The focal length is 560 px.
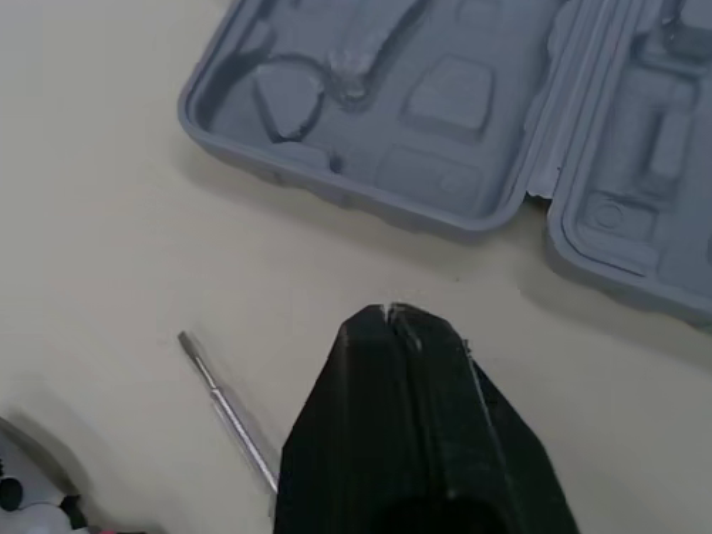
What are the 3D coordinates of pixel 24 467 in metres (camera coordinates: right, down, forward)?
(-0.100, 0.061, 0.164)

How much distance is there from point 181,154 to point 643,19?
17.5cm

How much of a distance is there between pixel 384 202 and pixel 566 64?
0.08 meters

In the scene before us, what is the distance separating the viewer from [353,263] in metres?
0.19

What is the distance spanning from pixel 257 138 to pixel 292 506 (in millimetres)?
166

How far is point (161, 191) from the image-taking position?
0.21 metres

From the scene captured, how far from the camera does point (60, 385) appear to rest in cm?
18.6

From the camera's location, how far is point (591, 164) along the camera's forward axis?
0.604ft

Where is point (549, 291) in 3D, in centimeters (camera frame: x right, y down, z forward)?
(6.3, 0.8, 18.4)

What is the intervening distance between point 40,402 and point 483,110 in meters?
0.18

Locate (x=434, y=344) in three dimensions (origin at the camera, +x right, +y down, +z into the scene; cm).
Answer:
(1.1, 1.1, 7.6)

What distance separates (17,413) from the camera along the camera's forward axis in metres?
0.18

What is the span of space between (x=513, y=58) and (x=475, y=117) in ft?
0.09

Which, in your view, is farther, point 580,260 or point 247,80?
point 247,80

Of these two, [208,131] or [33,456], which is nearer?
[33,456]

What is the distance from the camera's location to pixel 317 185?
0.20 m

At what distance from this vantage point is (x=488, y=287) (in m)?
0.19

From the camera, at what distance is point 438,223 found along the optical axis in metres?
0.18

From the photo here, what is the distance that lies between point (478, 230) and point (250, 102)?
0.323 feet

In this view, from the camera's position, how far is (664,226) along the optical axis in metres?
0.18
